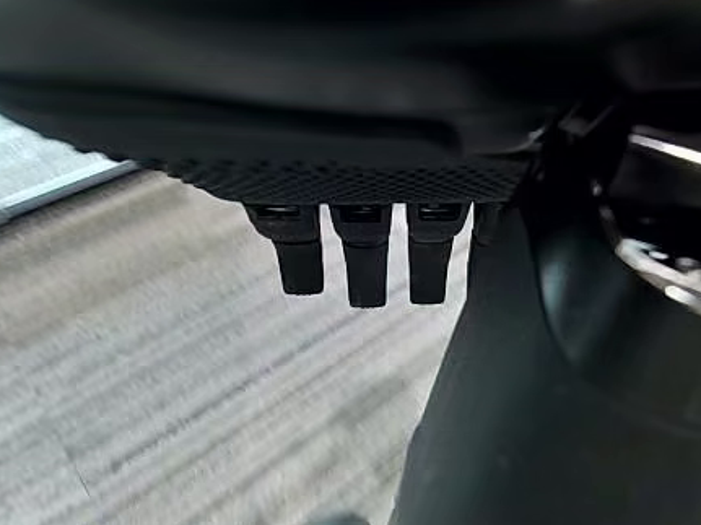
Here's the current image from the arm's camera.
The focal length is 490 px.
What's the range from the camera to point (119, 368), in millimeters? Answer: Close to 577 millimeters.
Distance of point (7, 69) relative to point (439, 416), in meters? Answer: About 0.079 meters.
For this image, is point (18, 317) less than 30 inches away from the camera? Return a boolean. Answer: true
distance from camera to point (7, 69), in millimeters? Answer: Approximately 57 millimeters.
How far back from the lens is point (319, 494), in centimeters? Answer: Estimated at 57.3 centimeters.
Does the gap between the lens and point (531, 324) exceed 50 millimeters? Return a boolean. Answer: true
